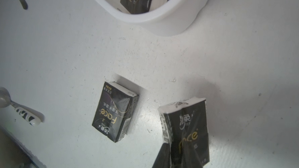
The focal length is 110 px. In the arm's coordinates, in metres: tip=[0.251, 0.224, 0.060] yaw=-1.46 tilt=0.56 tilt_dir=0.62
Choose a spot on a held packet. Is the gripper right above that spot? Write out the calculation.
Held packet: pixel (190, 124)
Going straight down, the gripper lands at: (181, 124)
Error right in the image ≈ 0.015 m
Error up in the image ≈ 0.017 m
Image right, in the arm's axes = (cos(yaw), sin(yaw)) = (cos(-1.46), sin(-1.46)) = (0.111, -0.994)
Image up, in the arm's axes = (-sin(yaw), cos(yaw)) = (0.994, 0.111)
Move = error right × image right + error up × image up = 0.015 × (0.111, -0.994) + 0.017 × (0.994, 0.111) = (0.019, -0.013) m
Target = tip + move = (0.251, 0.224) + (0.019, -0.013) = (0.270, 0.211) m
Distance to move = √(0.019² + (-0.013)²) = 0.023 m
Lined up (within 0.02 m)? 0.023 ≥ 0.02, so no
